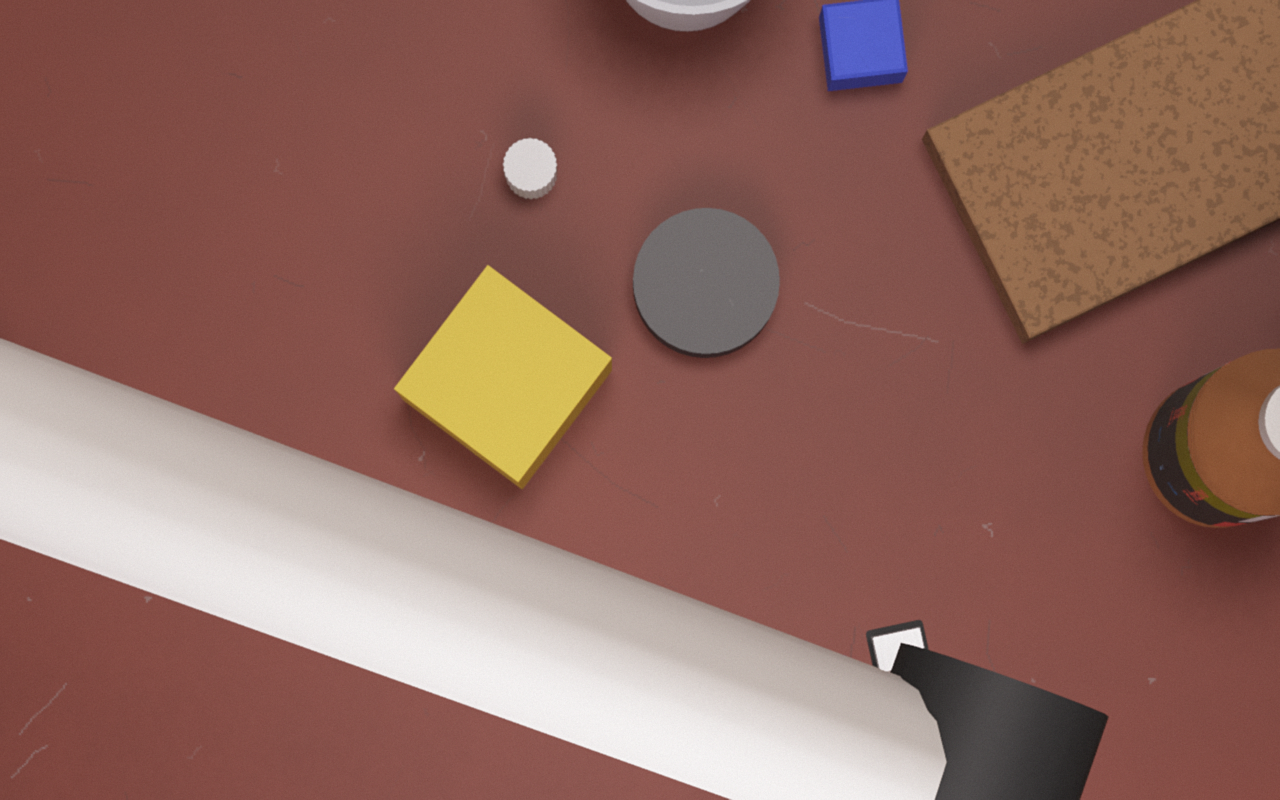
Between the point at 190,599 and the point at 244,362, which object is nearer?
the point at 190,599

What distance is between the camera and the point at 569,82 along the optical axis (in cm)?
144.1

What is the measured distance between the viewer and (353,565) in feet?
2.94

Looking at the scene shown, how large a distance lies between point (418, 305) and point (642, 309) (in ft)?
0.30

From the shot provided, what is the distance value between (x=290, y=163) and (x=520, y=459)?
16.4 cm

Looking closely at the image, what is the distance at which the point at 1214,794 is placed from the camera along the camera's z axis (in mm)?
1422

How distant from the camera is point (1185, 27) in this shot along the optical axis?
1.42 meters

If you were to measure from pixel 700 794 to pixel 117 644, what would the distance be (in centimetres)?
23.7

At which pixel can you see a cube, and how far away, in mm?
[862,44], 1413 mm

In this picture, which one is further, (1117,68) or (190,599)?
(1117,68)

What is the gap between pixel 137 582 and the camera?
89.7cm

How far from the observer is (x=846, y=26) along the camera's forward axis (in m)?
1.41

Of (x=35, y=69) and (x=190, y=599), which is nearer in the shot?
(x=190, y=599)

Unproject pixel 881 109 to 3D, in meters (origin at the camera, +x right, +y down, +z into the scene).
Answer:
(0.096, -0.116, 1.441)

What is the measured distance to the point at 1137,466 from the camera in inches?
56.35

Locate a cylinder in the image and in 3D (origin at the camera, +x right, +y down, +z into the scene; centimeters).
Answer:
(705, 282), at (2.6, -4.6, 141.5)

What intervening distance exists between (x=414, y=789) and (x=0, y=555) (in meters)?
0.19

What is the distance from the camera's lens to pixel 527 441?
137.1 cm

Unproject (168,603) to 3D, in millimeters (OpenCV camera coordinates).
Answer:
(-186, 80, 1425)
